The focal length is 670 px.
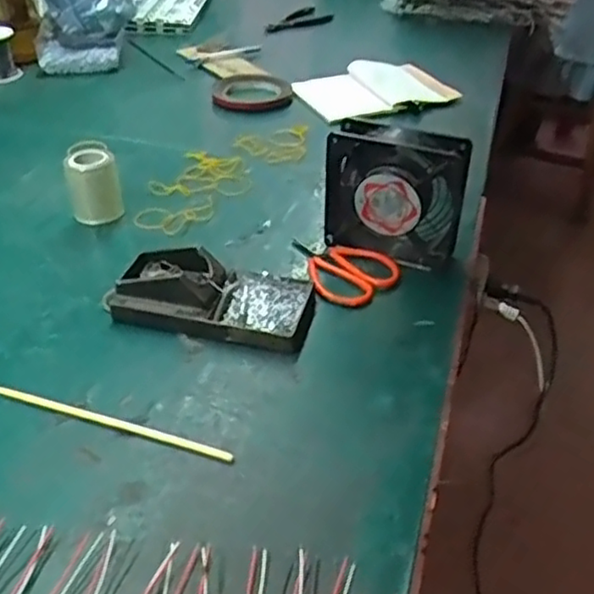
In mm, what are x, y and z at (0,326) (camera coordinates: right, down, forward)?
(-249, 25, 563)

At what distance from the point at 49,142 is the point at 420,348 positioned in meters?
0.569

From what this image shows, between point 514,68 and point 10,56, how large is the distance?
1681 mm

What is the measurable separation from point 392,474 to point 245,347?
0.158 metres

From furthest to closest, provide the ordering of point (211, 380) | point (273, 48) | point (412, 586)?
point (273, 48) > point (211, 380) > point (412, 586)

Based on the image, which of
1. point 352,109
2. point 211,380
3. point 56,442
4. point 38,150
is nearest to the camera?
point 56,442

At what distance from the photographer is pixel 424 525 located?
423 millimetres

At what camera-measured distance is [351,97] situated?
3.199ft

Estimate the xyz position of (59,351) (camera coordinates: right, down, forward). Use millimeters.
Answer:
(-192, 44, 542)

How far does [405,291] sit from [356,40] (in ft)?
2.909

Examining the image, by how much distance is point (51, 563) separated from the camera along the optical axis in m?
0.396

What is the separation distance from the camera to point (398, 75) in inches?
39.51

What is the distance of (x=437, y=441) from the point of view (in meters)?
0.480

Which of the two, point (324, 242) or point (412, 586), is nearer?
point (412, 586)

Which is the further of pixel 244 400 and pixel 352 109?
pixel 352 109

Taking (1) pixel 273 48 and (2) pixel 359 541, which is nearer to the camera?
(2) pixel 359 541

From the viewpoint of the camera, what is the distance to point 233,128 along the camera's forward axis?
88.9 centimetres

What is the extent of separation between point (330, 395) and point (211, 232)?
0.246 m

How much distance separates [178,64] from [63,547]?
2.822 feet

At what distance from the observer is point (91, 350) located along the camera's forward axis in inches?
21.40

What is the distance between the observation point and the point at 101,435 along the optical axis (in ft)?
1.541

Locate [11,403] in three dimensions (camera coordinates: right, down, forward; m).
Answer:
(-0.209, 0.078, 0.491)

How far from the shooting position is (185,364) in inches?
20.70
